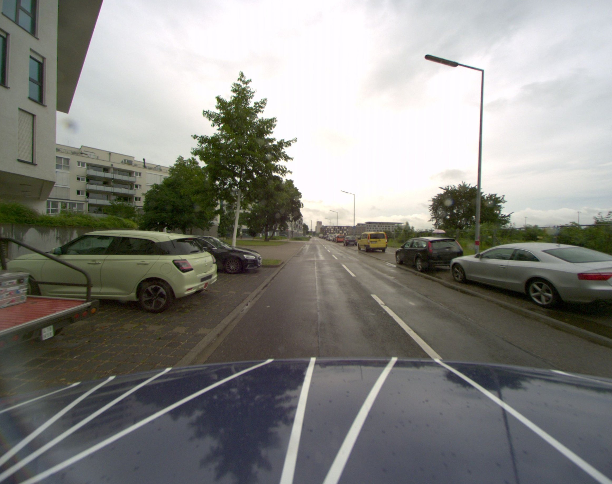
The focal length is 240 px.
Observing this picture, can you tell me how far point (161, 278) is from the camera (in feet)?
14.6

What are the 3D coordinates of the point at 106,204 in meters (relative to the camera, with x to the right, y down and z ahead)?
(-40.09, -7.48, 49.77)

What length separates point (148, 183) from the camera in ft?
183

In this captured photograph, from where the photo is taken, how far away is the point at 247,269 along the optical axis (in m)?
9.16

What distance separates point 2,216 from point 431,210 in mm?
51760

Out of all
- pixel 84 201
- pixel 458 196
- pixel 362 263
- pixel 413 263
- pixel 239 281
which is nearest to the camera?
pixel 239 281

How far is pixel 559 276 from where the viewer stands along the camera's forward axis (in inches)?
194

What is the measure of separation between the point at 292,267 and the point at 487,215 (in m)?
41.0

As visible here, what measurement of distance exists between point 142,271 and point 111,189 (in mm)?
58918

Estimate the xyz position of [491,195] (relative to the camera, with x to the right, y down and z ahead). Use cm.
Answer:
(3438, -858, 4319)

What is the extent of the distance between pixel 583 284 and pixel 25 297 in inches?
360

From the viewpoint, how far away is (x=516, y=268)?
588 cm

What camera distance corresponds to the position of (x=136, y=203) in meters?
52.7

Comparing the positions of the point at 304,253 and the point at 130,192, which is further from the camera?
the point at 130,192

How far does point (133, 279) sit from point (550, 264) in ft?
28.1

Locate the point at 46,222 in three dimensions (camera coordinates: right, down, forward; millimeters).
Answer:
(-9698, -740, 9332)

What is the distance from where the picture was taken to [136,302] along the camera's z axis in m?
4.49

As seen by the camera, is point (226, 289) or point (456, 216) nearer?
point (226, 289)

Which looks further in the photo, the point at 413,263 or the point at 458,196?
the point at 458,196

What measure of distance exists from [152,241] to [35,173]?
11918 mm

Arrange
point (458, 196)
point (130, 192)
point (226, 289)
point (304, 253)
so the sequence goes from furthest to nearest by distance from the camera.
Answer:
1. point (130, 192)
2. point (458, 196)
3. point (304, 253)
4. point (226, 289)

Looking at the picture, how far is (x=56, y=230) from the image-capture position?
9.64 meters

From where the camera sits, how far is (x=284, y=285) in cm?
807
